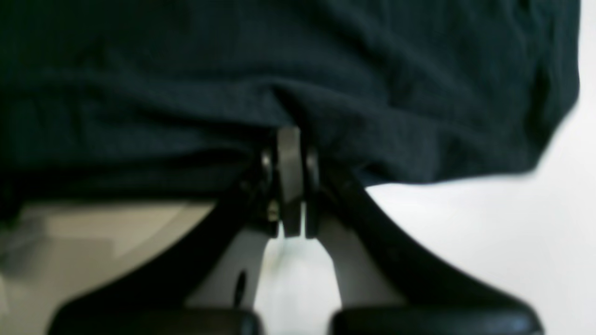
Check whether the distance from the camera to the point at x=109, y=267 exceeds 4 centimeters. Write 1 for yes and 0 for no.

1

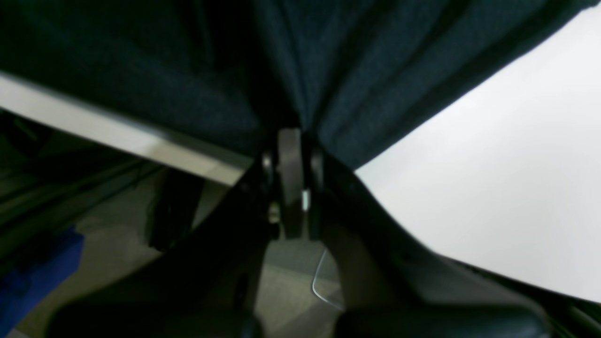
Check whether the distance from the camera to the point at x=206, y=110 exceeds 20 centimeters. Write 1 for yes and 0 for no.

0

